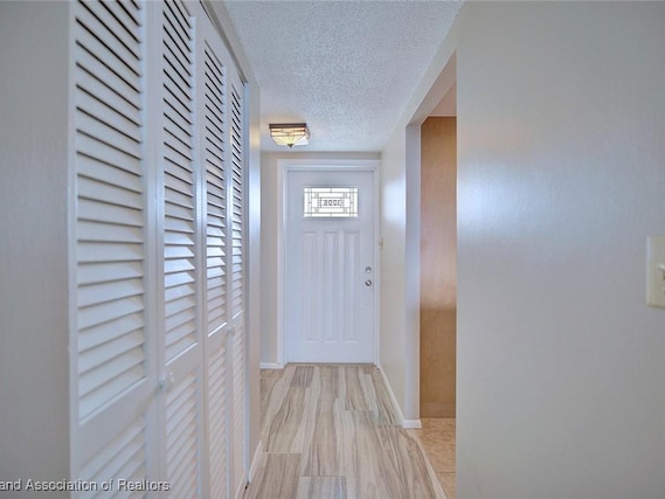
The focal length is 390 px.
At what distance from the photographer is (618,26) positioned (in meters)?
0.70

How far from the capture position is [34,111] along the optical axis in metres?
0.63

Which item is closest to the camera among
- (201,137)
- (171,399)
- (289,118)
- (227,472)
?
(171,399)

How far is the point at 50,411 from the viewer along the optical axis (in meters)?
0.64

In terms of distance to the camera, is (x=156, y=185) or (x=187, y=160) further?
(x=187, y=160)

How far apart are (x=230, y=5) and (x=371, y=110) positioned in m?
1.40

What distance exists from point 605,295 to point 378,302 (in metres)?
3.41

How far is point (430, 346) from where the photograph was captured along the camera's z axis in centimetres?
297

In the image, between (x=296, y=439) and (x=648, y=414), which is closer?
(x=648, y=414)

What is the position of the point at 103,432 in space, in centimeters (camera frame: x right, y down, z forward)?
(-44, 35, 76)

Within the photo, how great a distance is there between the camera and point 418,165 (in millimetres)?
2765

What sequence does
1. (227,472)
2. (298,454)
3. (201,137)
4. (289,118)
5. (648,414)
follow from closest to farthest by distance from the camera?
(648,414) < (201,137) < (227,472) < (298,454) < (289,118)

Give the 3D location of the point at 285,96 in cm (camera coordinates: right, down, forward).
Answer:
(-30, -98, 251)

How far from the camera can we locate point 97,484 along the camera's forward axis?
75 centimetres

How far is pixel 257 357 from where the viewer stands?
90.6 inches

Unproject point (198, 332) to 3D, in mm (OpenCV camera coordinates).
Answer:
(-445, 274, 1298)

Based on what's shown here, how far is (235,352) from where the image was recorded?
1860mm

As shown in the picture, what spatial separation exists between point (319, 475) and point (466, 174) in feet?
5.87

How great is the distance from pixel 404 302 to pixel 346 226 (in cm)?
151

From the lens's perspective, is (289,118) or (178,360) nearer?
(178,360)

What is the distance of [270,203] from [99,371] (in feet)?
11.1

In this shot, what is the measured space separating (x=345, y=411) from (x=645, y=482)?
258 centimetres

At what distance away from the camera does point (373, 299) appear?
415 cm
